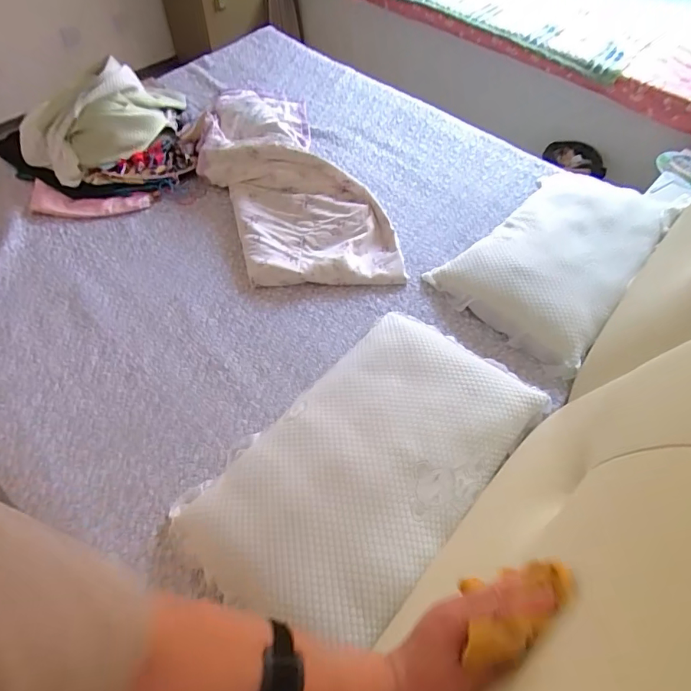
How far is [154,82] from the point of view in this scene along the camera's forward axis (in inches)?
69.26

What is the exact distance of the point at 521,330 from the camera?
112.6 centimetres

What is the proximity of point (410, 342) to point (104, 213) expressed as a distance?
98.7cm

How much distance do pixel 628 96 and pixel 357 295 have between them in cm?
144.9

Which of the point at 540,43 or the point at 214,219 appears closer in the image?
the point at 214,219

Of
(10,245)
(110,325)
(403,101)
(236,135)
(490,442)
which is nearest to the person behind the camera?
(490,442)

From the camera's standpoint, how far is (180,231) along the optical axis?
1315 mm

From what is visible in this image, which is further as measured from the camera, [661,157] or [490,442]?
[661,157]

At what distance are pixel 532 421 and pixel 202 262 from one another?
92.2cm

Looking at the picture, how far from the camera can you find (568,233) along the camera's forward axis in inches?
46.57

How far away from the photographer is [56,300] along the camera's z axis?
1178mm

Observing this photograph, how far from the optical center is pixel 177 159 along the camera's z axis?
1.43 meters

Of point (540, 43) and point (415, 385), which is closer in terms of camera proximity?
point (415, 385)

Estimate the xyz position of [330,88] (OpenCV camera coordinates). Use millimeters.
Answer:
(-59, -983, 1726)

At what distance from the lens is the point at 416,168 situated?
1506mm

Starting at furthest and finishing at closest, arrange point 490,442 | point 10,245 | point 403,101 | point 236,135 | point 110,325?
point 403,101, point 236,135, point 10,245, point 110,325, point 490,442

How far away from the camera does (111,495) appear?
0.92 m

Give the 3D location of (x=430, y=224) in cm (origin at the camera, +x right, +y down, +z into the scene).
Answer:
(25.6, -36.5, 136.9)

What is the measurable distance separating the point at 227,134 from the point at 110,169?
39.0cm

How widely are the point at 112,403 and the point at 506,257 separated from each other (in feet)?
3.35

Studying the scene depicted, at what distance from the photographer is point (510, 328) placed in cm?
113.6

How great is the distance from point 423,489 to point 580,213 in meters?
0.87

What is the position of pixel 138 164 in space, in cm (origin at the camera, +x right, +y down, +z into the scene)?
(-62.7, -54.7, 137.5)
